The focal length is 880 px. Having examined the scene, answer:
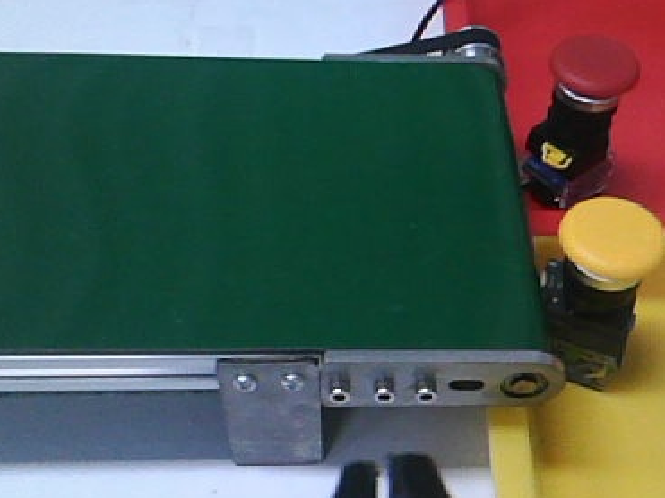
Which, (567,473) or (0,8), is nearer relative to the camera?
(567,473)

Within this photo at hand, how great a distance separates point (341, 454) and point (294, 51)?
0.251 m

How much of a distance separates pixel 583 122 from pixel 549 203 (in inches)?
1.85

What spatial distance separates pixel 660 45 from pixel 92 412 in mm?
373

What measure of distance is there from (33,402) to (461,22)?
28.4cm

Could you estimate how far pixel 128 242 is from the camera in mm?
312

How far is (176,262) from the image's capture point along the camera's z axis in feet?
1.008

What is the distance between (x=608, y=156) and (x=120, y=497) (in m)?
0.257

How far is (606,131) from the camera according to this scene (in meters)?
0.389

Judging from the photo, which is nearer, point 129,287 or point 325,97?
point 129,287

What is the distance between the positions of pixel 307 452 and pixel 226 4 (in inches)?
11.85

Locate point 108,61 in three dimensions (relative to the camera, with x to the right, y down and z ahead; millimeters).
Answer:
(-92, -77, 374)

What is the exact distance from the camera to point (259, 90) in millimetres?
366

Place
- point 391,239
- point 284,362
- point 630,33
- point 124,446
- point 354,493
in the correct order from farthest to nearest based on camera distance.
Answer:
point 630,33 > point 124,446 > point 391,239 > point 284,362 > point 354,493

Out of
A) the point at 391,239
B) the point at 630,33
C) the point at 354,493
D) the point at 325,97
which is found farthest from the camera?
the point at 630,33

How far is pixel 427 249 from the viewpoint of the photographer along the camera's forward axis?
31.2 cm

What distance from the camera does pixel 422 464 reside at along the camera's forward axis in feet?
0.364

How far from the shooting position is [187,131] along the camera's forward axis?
0.349 metres

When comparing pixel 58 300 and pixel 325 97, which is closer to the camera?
pixel 58 300

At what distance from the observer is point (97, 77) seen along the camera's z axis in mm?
368

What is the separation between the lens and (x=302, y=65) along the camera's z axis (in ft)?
1.234

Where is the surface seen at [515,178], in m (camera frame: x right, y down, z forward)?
(0.071, -0.027, 0.340)

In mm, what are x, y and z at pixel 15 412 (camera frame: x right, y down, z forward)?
(-123, 64, 350)
